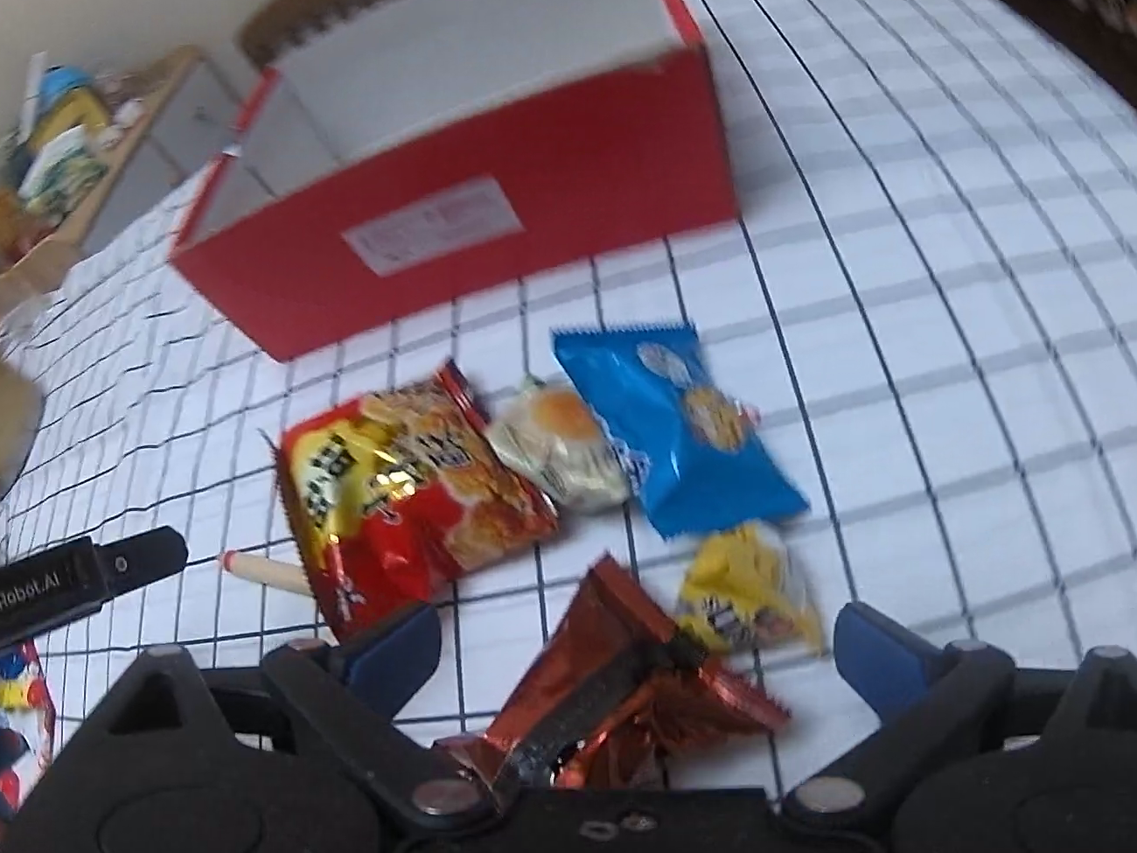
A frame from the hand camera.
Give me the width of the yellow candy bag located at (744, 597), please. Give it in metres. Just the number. 0.041
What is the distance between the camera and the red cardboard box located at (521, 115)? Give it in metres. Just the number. 0.233
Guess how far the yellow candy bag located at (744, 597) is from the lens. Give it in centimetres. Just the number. 19.6
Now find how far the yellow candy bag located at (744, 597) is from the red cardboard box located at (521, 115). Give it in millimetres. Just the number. 201
